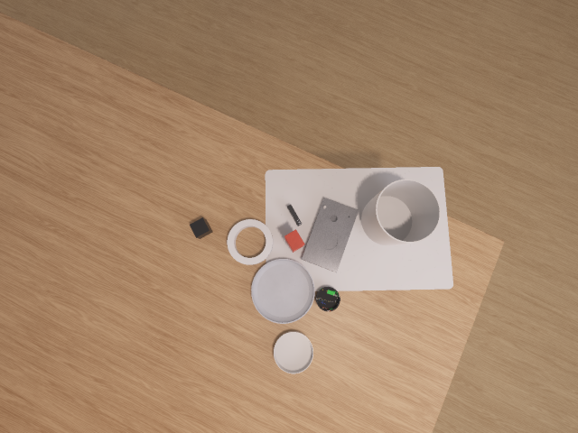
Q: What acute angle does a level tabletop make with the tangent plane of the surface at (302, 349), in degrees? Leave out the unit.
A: 0
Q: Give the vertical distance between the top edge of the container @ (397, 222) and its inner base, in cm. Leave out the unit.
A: 14.0
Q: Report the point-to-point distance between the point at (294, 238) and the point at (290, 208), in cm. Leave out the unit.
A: 10.9
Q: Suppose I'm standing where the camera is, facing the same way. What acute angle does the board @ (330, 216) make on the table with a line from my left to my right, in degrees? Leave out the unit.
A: 69
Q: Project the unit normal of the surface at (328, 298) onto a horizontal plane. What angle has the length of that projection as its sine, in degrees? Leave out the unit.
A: 0
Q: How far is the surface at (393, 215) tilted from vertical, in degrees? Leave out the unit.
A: 90
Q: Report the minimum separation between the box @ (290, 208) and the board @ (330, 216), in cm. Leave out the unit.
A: 2.8
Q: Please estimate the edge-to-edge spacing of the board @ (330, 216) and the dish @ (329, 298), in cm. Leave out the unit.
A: 3.6
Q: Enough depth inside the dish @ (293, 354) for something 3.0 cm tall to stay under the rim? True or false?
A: False
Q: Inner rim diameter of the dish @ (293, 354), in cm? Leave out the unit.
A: 8.8
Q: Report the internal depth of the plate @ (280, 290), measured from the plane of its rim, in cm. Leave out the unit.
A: 1.2
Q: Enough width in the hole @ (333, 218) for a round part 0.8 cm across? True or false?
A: True
